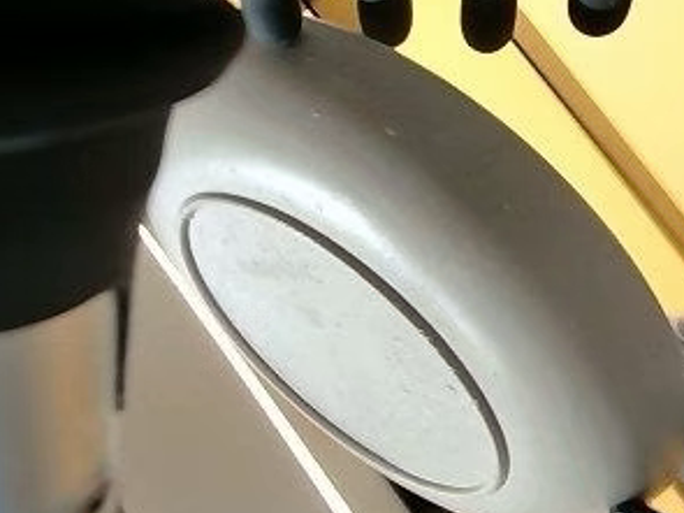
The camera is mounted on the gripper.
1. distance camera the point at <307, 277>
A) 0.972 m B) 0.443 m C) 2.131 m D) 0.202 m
D)
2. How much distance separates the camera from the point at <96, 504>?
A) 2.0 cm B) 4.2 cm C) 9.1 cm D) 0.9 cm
C)
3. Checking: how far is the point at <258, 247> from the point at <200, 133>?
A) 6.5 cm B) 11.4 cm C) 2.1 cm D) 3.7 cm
D)
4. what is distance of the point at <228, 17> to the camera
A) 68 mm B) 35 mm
A)
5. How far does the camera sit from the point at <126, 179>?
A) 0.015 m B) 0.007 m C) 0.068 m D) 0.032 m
C)
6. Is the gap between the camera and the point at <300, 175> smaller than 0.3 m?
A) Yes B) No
A)
